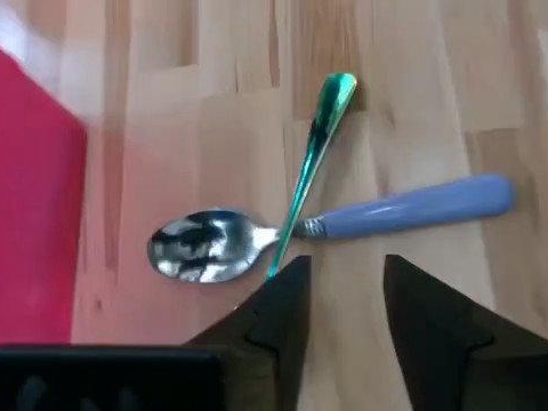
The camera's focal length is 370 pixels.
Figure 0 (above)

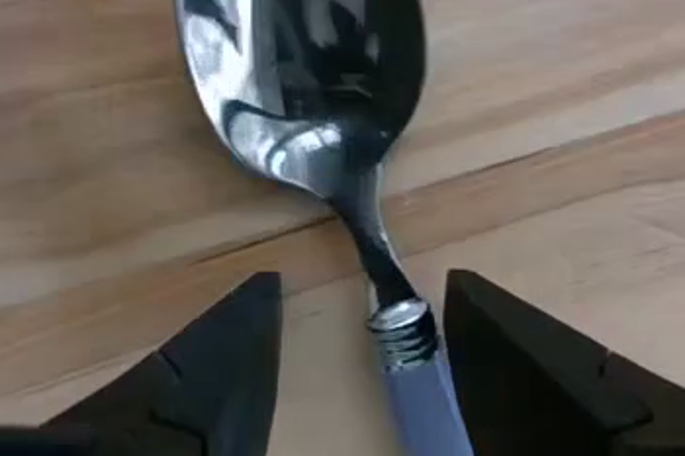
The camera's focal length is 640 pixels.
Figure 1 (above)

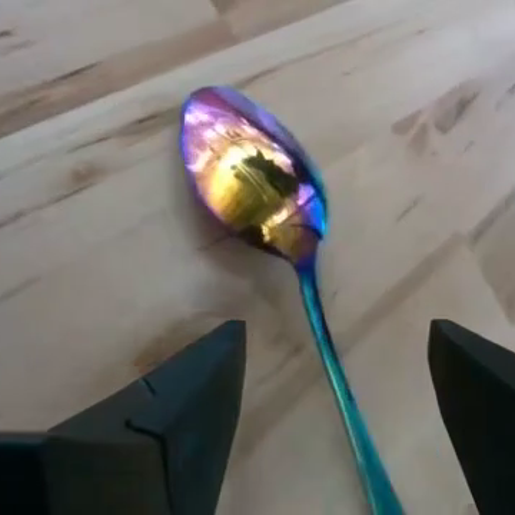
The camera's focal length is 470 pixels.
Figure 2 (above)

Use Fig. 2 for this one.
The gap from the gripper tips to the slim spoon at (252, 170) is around 47 mm.
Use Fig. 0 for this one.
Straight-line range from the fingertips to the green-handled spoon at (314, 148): 85 mm.
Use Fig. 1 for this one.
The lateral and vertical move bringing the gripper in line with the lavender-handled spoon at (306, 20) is 11 mm left and 48 mm up.
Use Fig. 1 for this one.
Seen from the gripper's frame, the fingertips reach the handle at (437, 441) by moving 12 mm right, 24 mm down and 7 mm back.
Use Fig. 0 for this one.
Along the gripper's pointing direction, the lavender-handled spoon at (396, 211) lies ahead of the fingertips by 57 mm.
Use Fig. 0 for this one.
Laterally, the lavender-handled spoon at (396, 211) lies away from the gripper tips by 24 mm right.
